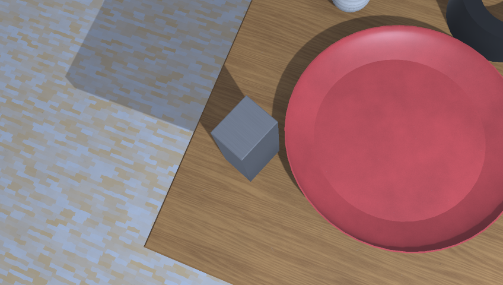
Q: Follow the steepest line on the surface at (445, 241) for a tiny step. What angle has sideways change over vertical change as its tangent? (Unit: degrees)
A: ~48 deg
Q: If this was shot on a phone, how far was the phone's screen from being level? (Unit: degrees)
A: ~15 deg
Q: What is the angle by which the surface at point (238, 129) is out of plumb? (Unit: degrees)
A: ~90 deg
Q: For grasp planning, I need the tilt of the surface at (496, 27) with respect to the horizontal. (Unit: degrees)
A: ~0 deg
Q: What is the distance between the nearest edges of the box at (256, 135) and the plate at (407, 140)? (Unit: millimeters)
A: ~6 mm
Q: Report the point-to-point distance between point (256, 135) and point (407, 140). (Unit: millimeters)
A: ~186 mm
